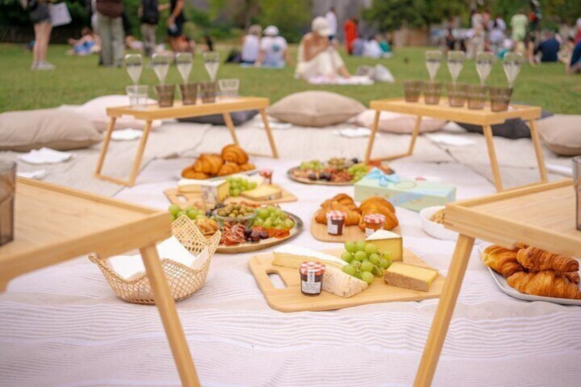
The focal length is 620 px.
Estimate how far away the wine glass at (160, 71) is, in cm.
424.2
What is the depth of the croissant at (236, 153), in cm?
440.2
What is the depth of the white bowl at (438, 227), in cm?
307.4
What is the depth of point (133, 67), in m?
4.121
